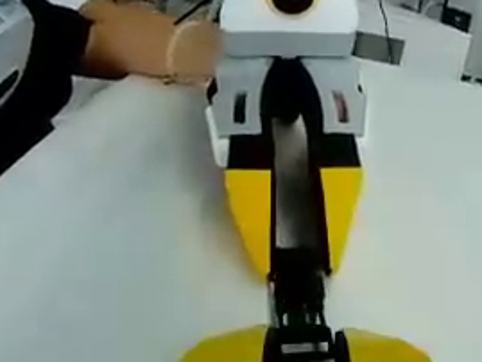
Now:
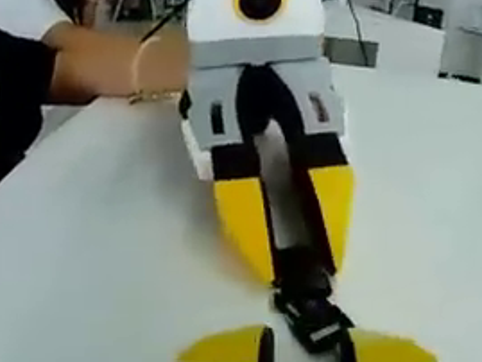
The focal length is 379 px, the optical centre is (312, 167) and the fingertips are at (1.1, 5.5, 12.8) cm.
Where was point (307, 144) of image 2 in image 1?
[323, 142]
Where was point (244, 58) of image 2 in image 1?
[274, 50]
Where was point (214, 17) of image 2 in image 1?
[247, 8]
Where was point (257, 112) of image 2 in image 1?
[280, 105]
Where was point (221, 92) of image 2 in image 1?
[247, 82]
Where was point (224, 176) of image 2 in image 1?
[238, 165]
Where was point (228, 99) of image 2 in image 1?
[254, 90]
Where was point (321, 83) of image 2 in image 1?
[347, 82]
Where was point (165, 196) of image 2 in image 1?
[187, 176]
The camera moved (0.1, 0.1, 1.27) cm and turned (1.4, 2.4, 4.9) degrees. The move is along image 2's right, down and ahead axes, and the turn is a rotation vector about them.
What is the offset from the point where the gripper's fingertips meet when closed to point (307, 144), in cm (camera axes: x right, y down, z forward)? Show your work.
Same point in image 1: (323, 142)
Lens distortion: small
Corrected for the turn = (323, 142) rotated by (-1.4, -2.4, -4.9) degrees = (305, 151)
Parallax in y = 151 − 144 = 7 px, too small to triangulate
Estimated depth ≈ 18.6 cm
Right of the camera = (x − centre x) × depth ÷ focal length = (307 − 312) × 18.6 ÷ 379 = -0.2 cm
Down from the camera = (y − centre y) × depth ÷ focal length = (144 − 167) × 18.6 ÷ 379 = -1.1 cm
Offset = (right, down, depth) − fingertips = (-0.2, -1.1, 18.6) − (1.1, 5.5, 12.8) = (-1.3, -6.6, 5.8) cm
Between the fingers? no
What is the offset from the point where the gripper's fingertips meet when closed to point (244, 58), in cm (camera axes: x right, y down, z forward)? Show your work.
Same point in image 1: (274, 50)
Lens distortion: small
Corrected for the turn = (274, 50) rotated by (-1.4, -2.4, -4.9) degrees = (249, 64)
Parallax in y = 64 − 58 = 6 px, too small to triangulate
Estimated depth ≈ 18.7 cm
Right of the camera ≈ -3.5 cm
Down from the camera ≈ -5.6 cm
Offset = (right, down, depth) − fingertips = (-3.5, -5.6, 18.7) − (1.1, 5.5, 12.8) = (-4.6, -11.1, 5.9) cm
Between the fingers? no
